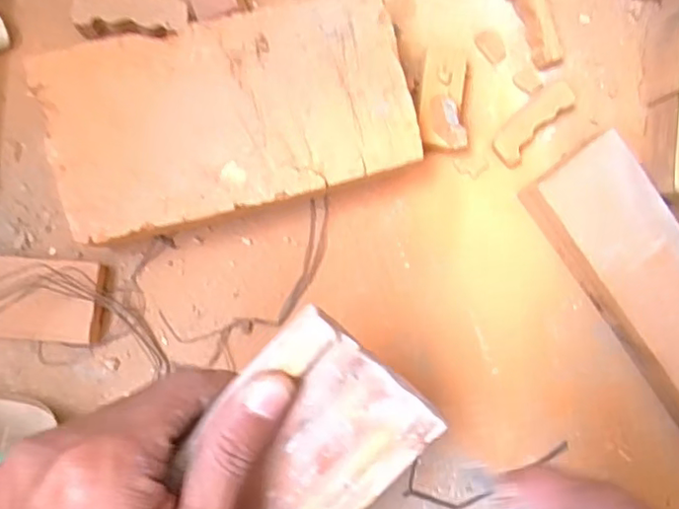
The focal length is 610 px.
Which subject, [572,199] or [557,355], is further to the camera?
[557,355]

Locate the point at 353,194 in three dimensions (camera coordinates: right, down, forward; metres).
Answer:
(0.009, -0.037, 0.380)

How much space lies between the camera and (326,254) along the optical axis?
0.378 meters

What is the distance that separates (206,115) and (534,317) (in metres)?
0.236

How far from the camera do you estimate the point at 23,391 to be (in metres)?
0.365

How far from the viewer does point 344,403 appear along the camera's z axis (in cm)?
21.1

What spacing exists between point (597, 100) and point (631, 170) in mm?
67

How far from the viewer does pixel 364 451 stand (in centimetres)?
21.3

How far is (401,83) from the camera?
333 millimetres

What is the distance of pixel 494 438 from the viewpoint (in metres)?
0.385

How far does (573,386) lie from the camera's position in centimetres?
39.3

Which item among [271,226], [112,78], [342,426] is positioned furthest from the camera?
[271,226]

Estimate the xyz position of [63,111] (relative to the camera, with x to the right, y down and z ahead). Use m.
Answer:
(-0.140, -0.073, 0.319)

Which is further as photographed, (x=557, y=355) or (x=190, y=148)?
(x=557, y=355)

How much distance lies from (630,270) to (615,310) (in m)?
0.027

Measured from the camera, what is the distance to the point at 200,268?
0.372 meters

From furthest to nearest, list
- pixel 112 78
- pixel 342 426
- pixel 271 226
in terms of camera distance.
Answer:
pixel 271 226, pixel 112 78, pixel 342 426

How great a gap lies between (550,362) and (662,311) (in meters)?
0.076

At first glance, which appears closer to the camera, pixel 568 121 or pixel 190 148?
pixel 190 148

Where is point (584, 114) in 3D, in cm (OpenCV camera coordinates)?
(16.3, -9.3, 39.6)

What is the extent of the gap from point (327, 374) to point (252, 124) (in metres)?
0.168

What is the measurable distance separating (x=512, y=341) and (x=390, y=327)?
0.268 feet

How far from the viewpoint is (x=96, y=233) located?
0.316m
